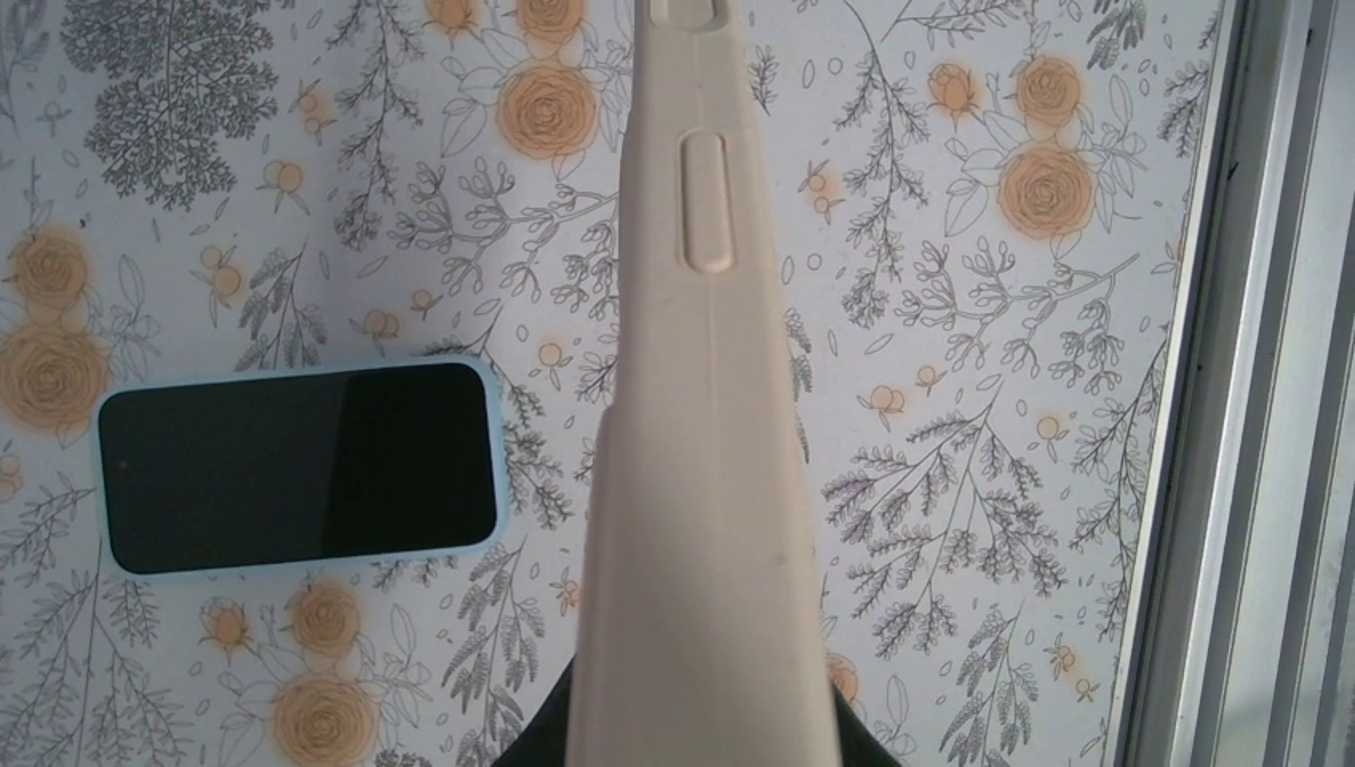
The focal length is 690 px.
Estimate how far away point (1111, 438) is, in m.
0.282
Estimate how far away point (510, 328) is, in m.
0.273
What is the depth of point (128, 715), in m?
0.270
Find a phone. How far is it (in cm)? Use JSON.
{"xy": [290, 467], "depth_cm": 26.0}
